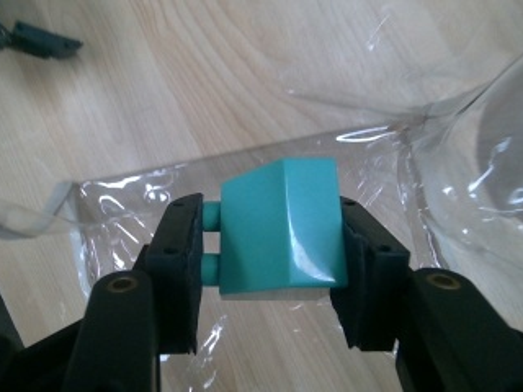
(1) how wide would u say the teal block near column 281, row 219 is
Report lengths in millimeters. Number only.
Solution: 31
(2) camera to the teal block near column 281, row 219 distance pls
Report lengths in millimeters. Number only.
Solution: 84
